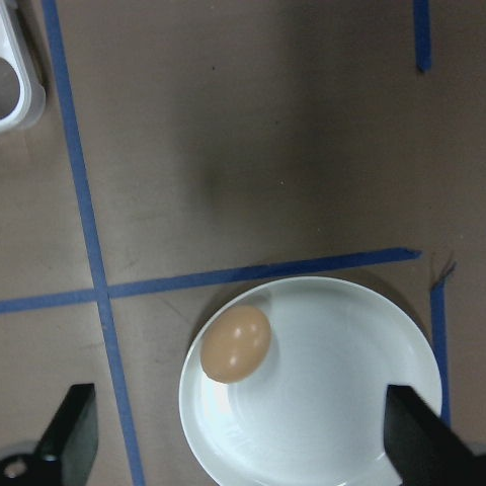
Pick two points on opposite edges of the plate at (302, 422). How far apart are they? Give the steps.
True span ≈ 17.9 cm
Edge pixels: (180, 381), (439, 381)
Span in pixels = 439 - 180 = 259 px
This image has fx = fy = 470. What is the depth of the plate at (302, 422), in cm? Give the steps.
Depth = focal length * true span / span in pixels = 470 * 17.9 / 259 = 32.5 cm
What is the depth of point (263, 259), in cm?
33.1
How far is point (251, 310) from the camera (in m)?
0.314
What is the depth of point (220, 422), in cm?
35.0
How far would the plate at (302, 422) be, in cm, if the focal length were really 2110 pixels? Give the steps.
Depth = focal length * true span / span in pixels = 2110 * 17.9 / 259 = 145.8 cm
